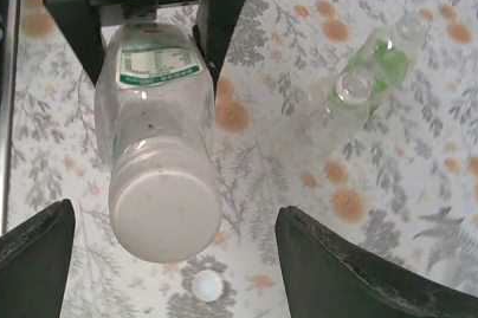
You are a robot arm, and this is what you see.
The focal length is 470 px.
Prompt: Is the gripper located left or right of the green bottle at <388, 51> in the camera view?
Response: left

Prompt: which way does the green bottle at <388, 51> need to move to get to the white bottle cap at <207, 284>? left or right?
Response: left

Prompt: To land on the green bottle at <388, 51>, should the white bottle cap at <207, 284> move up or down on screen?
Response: up

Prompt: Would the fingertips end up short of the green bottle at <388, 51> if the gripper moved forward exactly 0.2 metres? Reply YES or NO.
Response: YES.

